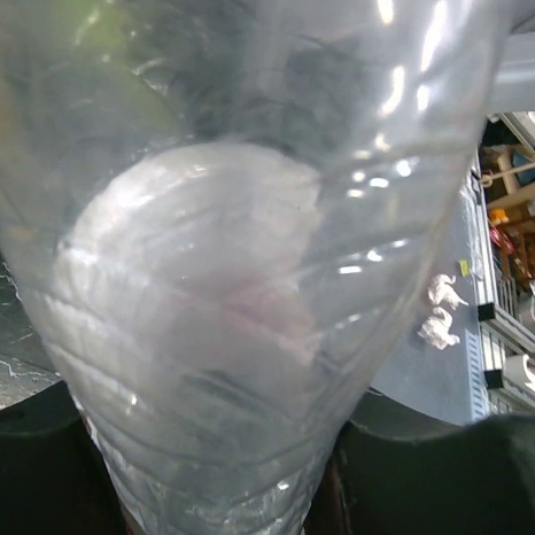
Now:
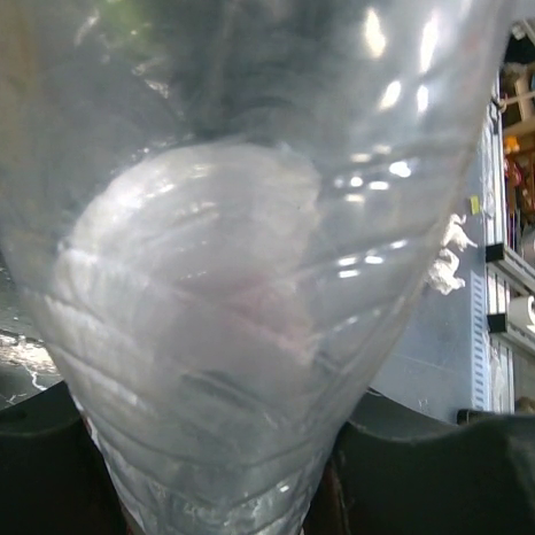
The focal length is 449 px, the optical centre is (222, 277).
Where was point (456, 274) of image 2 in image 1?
[450, 331]
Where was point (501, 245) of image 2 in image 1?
[491, 304]
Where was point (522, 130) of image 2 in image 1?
[509, 203]
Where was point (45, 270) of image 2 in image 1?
moved
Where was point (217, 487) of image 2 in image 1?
moved
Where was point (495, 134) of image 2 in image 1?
[478, 205]
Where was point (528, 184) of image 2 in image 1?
[520, 253]
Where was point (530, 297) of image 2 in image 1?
[525, 356]
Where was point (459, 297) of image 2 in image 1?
[455, 354]
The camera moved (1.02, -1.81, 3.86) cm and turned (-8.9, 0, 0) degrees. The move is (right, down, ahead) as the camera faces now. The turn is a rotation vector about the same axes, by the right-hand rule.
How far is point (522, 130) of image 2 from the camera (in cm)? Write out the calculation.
In image 1: (509, 203)
Lens distortion: too large to triangulate
Depth ≈ 320.1 cm
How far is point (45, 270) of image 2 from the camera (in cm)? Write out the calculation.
In image 1: it moved, so can't triangulate
Depth ≈ 6.2 cm
